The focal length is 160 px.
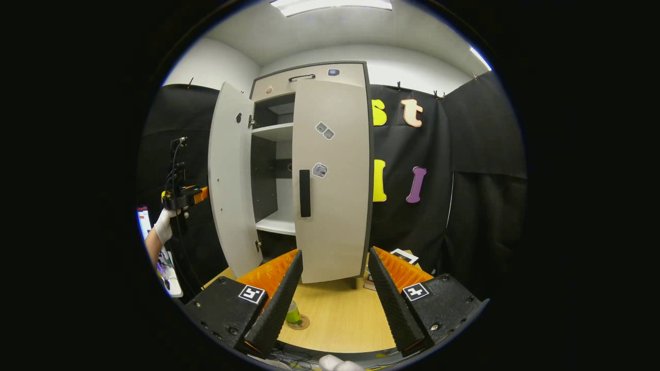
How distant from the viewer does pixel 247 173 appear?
579 mm

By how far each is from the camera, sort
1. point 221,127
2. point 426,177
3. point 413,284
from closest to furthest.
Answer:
point 413,284 < point 221,127 < point 426,177

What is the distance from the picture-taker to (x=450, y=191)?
926mm

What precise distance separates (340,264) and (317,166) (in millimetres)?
423

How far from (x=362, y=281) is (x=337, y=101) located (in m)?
0.890

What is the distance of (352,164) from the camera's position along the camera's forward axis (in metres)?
0.500

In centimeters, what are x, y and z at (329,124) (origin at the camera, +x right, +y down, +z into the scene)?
(-0.4, -26.5, 44.5)

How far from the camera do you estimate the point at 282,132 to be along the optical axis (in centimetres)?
59.0

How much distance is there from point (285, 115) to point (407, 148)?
0.830 m

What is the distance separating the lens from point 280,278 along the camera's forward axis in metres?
0.095

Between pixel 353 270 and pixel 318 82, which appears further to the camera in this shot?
pixel 353 270

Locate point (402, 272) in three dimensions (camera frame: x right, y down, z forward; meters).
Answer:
(0.054, 0.064, 0.094)

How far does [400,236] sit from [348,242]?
713 millimetres

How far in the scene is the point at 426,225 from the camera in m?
1.014

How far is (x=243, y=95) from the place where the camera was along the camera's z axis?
421 millimetres

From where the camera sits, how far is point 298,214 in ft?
1.575

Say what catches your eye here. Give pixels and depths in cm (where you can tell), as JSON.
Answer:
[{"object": "cabinet floor", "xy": [278, 224], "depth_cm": 67.8}, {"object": "coaster", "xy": [300, 322]}, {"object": "shelf", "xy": [275, 131], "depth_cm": 57.2}, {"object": "wooden counter", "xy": [340, 316]}]

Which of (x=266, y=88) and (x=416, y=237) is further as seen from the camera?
(x=416, y=237)
